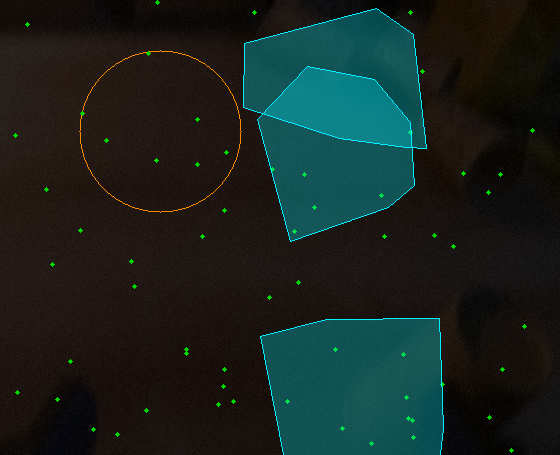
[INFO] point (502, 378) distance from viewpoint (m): 0.179
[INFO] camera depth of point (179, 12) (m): 0.478
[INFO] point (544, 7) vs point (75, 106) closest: point (75, 106)
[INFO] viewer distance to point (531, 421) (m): 0.271
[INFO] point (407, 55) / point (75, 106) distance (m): 0.325
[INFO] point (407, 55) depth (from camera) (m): 0.493
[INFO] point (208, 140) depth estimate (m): 0.365
